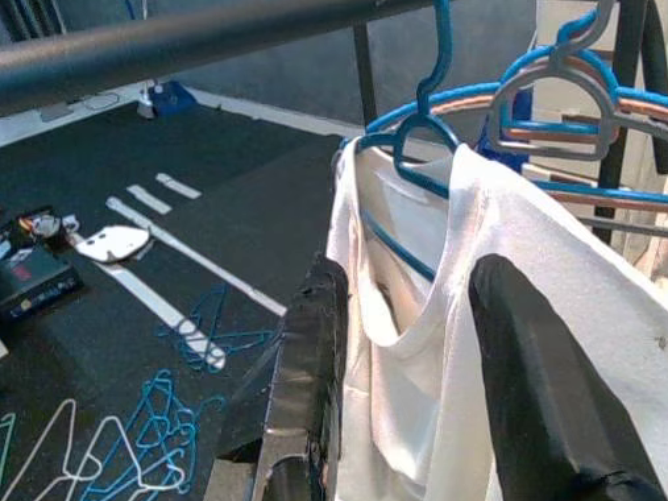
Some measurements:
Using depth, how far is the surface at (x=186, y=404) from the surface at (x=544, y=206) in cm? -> Approximately 110.8 cm
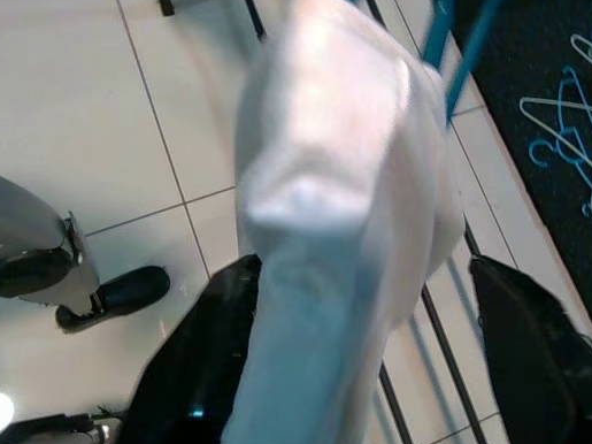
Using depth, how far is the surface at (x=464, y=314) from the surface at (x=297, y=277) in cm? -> Approximately 85.5 cm
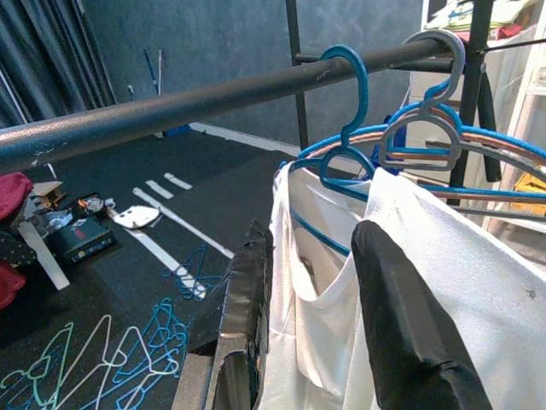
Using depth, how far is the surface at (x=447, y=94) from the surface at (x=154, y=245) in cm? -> Approximately 140.6 cm
